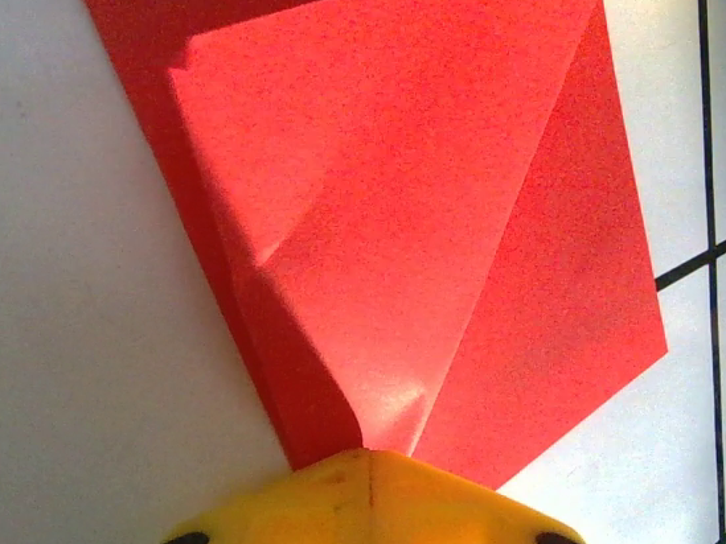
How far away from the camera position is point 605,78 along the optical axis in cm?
11.5

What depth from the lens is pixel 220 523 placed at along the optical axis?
2.59 inches

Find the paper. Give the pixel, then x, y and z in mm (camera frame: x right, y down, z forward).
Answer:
[438, 205], at (14, -12, 96)

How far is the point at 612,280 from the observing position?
124 millimetres

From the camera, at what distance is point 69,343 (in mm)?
68

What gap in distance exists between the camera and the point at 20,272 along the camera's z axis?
0.211 feet

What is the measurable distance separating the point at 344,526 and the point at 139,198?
51 mm

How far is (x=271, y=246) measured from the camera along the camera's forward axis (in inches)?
3.17

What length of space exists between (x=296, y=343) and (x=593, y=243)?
0.07 meters

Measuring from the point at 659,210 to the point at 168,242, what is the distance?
117 mm

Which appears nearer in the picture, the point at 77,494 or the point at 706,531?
the point at 77,494

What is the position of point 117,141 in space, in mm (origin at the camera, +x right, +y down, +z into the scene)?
(-32, -17, 68)

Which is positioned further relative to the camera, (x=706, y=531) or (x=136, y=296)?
(x=706, y=531)

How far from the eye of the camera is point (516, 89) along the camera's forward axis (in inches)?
4.02

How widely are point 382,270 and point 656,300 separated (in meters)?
0.09

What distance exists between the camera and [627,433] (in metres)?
0.14

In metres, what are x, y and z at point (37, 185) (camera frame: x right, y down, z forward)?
(-0.040, -0.011, 0.064)

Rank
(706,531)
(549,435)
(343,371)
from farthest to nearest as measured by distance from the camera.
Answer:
(706,531) → (549,435) → (343,371)
